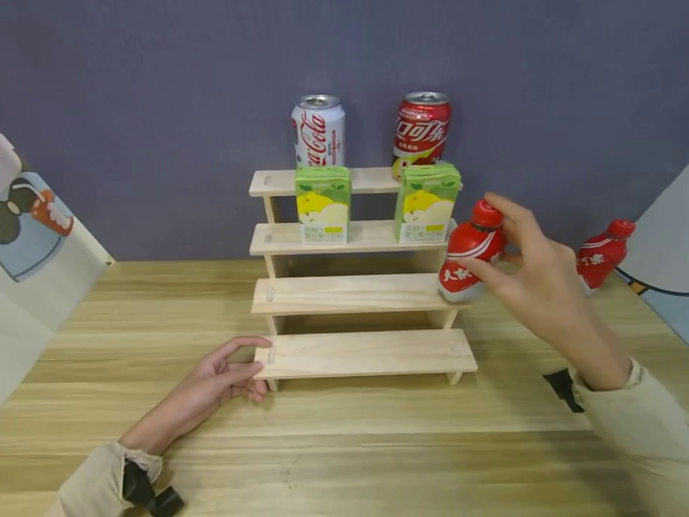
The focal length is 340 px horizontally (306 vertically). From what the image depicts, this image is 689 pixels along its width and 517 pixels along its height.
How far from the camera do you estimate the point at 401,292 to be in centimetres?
46.2

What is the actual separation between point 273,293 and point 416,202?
23.2 centimetres

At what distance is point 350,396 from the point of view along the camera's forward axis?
460 mm

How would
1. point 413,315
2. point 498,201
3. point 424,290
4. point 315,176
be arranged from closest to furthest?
point 498,201 < point 315,176 < point 424,290 < point 413,315

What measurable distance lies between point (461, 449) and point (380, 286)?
23.8 cm

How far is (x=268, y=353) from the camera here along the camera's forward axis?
0.45 m

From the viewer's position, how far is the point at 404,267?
2.097 ft

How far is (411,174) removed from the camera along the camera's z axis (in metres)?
0.40

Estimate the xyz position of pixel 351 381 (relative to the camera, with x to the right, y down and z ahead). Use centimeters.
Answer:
(1.0, 19.4, 47.7)

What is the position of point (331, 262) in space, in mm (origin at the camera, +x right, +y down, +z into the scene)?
(-25, 9, 649)

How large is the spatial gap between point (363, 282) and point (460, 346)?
0.546ft

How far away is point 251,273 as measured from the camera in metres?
0.65

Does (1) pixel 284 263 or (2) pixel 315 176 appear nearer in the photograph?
(2) pixel 315 176

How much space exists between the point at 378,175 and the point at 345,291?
0.653ft

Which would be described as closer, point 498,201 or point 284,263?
point 498,201

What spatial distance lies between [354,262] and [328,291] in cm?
19.9

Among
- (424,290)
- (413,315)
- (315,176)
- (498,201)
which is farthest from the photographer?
(413,315)

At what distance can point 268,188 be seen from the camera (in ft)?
1.51

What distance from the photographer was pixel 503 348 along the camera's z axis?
51.6 cm

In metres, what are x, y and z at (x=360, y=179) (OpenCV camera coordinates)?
(0.023, -0.128, 0.484)

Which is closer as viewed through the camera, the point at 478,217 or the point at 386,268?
the point at 478,217

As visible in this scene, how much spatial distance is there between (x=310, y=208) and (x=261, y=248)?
9.4cm

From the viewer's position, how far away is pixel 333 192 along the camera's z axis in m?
0.40
